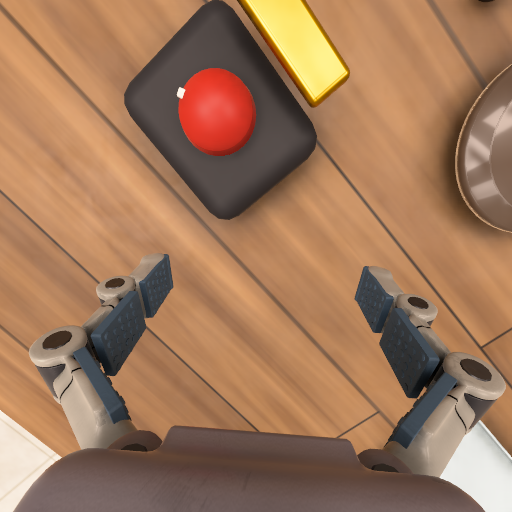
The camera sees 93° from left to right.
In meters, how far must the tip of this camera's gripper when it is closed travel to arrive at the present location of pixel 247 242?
0.109

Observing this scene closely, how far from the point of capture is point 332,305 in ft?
0.845

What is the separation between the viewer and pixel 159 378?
288mm

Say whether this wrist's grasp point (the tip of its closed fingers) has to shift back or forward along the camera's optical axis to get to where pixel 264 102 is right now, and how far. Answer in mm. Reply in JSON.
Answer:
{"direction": "forward", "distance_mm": 35}

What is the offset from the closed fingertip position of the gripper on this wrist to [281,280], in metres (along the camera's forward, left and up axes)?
(0.114, -0.022, -0.014)

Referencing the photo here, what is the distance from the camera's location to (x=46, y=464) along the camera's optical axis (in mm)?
1448

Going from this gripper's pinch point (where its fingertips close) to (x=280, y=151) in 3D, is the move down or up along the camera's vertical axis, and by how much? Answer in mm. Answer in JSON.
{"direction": "up", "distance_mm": 90}

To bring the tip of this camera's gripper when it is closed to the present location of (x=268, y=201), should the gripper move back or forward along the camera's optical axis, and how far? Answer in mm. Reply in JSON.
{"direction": "forward", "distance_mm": 95}

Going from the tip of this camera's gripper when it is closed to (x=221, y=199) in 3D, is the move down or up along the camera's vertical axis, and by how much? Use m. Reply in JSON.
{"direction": "up", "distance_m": 0.056}

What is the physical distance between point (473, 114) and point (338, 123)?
0.328 ft

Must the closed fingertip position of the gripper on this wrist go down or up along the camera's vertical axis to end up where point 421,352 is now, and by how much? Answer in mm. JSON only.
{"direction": "down", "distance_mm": 22}

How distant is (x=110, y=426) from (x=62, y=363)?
28mm

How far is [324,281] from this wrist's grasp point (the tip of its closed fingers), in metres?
0.131

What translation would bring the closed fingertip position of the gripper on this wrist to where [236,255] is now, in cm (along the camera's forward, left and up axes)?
(10.9, 2.5, 1.2)

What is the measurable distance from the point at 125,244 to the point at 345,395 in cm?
29.7

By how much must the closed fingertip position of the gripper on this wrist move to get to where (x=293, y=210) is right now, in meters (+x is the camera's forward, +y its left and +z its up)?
(0.096, -0.032, 0.055)

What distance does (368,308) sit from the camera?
12.4 centimetres

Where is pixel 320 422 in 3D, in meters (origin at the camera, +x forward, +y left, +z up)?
(0.294, -0.078, -0.201)

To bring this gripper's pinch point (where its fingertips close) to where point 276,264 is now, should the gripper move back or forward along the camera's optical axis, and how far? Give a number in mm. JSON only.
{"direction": "forward", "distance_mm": 110}

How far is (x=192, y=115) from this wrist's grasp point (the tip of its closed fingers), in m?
0.115
